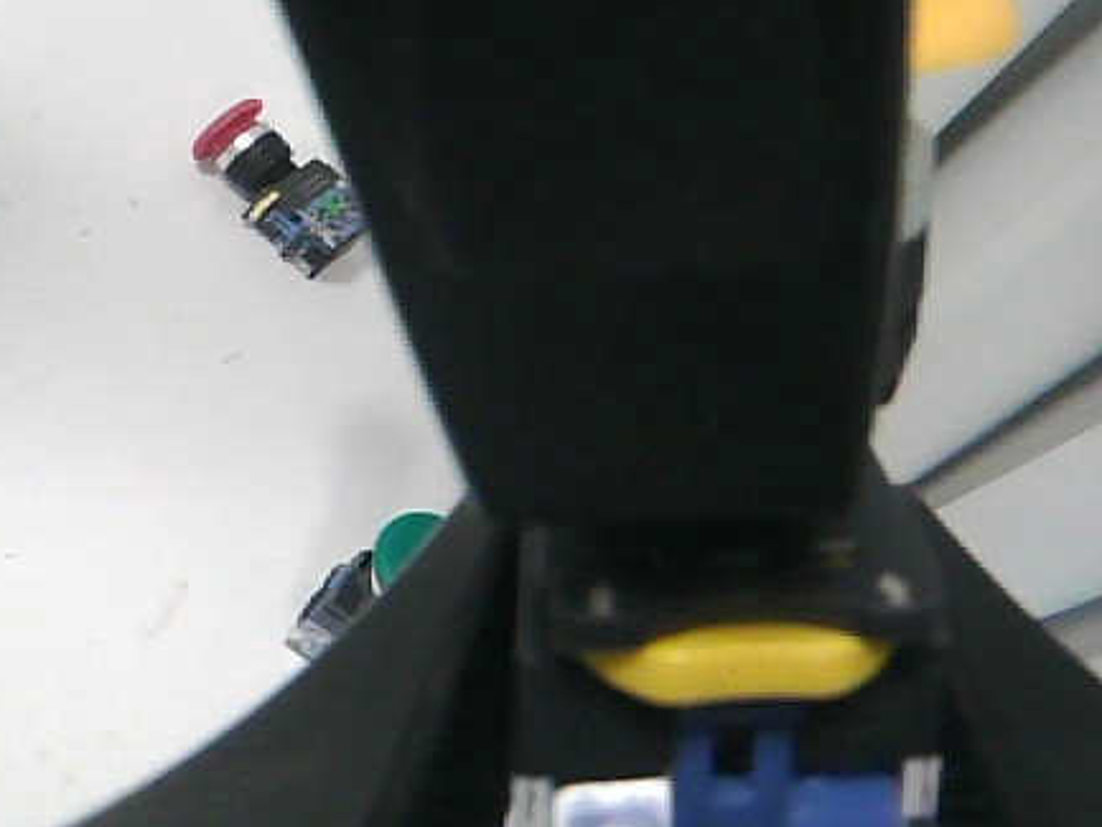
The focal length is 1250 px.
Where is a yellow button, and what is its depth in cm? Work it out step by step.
Pixel: (731, 662)
Edges: (594, 672), (889, 655)
Size in pixels = sqrt((889 - 594)^2 + (672 - 655)^2) = 295 px
True size ≈ 2.0 cm
Depth = focal length * true size / size in pixels = 1250 * 2.0 / 295 = 8.5 cm
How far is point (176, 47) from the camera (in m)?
0.590
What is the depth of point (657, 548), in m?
0.091
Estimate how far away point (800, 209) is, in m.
0.069
